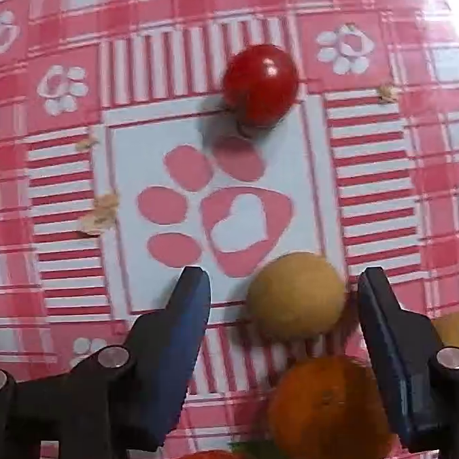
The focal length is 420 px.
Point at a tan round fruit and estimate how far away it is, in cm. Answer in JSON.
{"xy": [296, 297], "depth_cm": 10.7}
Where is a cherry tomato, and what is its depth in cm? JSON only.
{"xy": [260, 86], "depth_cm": 11.5}
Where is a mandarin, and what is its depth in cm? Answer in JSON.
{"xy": [327, 416], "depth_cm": 9.7}
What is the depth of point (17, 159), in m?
0.126
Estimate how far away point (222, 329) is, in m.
0.127
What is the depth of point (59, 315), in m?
0.123
